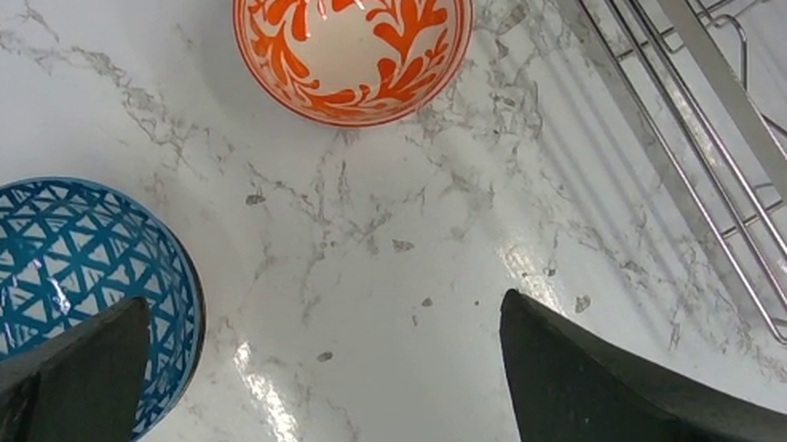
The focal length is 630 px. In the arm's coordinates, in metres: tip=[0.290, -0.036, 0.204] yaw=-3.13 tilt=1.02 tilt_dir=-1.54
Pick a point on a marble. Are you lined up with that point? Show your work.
Marble: at (324, 324)
Where the gripper would land, going straight down: (335, 314)
Gap right in the picture ≈ -0.006 m
Gap up in the picture ≈ -0.006 m
Picture right, in the arm's axes = (cos(yaw), sin(yaw)) = (cos(-3.13), sin(-3.13)) = (-1.000, -0.012)
Picture up, in the arm's axes = (-sin(yaw), cos(yaw)) = (0.012, -1.000)
Move = gap right · picture right + gap up · picture up = -0.006 · (-1.000, -0.012) + (-0.006) · (0.012, -1.000) = (0.006, 0.006) m
Target = tip + move = (0.290, -0.036) + (0.006, 0.006) = (0.296, -0.030) m
Distance to move = √(0.006² + 0.006²) = 0.008 m
Lined up (within 0.02 m)? 0.008 < 0.02, so yes
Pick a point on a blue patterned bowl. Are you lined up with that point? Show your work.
Blue patterned bowl: at (18, 276)
Where the gripper would land, going straight down: (335, 314)
Gap right in the picture ≈ -0.146 m
Gap up in the picture ≈ 0.017 m
Picture right, in the arm's axes = (cos(yaw), sin(yaw)) = (cos(-3.13), sin(-3.13)) = (-1.000, -0.012)
Picture up, in the arm's axes = (-sin(yaw), cos(yaw)) = (0.012, -1.000)
Move = gap right · picture right + gap up · picture up = -0.146 · (-1.000, -0.012) + 0.017 · (0.012, -1.000) = (0.146, -0.015) m
Target = tip + move = (0.290, -0.036) + (0.146, -0.015) = (0.436, -0.051) m
Distance to move = √(0.146² + (-0.015)²) = 0.147 m
Lined up (within 0.02 m)? 0.147 ≥ 0.02, so no
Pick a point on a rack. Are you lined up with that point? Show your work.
Rack: at (704, 51)
Where the gripper would land, going straight down: (335, 314)
Gap right in the picture ≈ 0.147 m
Gap up in the picture ≈ 0.101 m
Picture right, in the arm's axes = (cos(yaw), sin(yaw)) = (cos(-3.13), sin(-3.13)) = (-1.000, -0.012)
Picture up, in the arm's axes = (-sin(yaw), cos(yaw)) = (0.012, -1.000)
Move = gap right · picture right + gap up · picture up = 0.147 · (-1.000, -0.012) + 0.101 · (0.012, -1.000) = (-0.146, -0.103) m
Target = tip + move = (0.290, -0.036) + (-0.146, -0.103) = (0.144, -0.139) m
Distance to move = √((-0.146)² + (-0.103)²) = 0.179 m
Lined up (within 0.02 m)? 0.179 ≥ 0.02, so no
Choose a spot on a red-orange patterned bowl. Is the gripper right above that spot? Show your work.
Red-orange patterned bowl: at (353, 5)
Where the gripper would land, going straight down: (335, 314)
Gap right in the picture ≈ 0.011 m
Gap up in the picture ≈ 0.168 m
Picture right, in the arm's axes = (cos(yaw), sin(yaw)) = (cos(-3.13), sin(-3.13)) = (-1.000, -0.012)
Picture up, in the arm's axes = (-sin(yaw), cos(yaw)) = (0.012, -1.000)
Move = gap right · picture right + gap up · picture up = 0.011 · (-1.000, -0.012) + 0.168 · (0.012, -1.000) = (-0.009, -0.168) m
Target = tip + move = (0.290, -0.036) + (-0.009, -0.168) = (0.281, -0.204) m
Distance to move = √((-0.009)² + (-0.168)²) = 0.168 m
Lined up (within 0.02 m)? 0.168 ≥ 0.02, so no
